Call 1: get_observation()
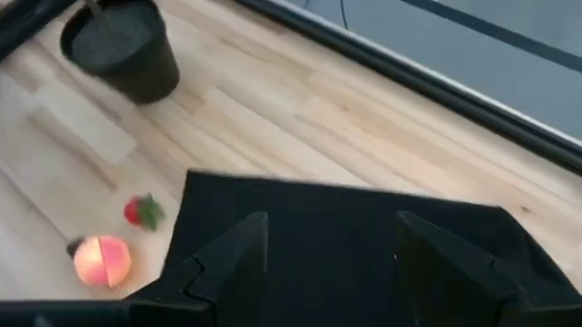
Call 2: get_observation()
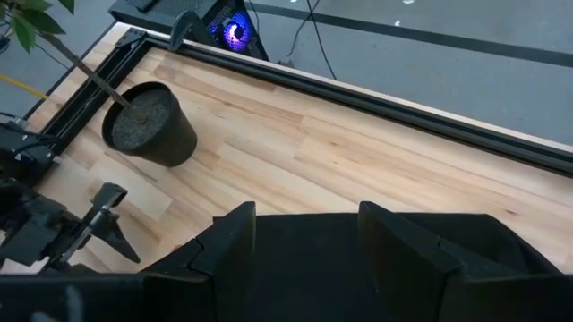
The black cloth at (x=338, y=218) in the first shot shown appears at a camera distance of 377 mm.
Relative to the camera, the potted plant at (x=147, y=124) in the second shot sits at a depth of 430 mm.
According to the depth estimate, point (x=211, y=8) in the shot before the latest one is 554 mm from the camera.
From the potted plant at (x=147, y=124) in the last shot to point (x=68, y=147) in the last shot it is 289 mm.
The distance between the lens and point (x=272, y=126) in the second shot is 470 mm.
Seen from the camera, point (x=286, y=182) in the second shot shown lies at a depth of 419 mm.
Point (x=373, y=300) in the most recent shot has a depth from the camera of 321 mm.
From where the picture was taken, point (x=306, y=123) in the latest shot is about 454 mm away.
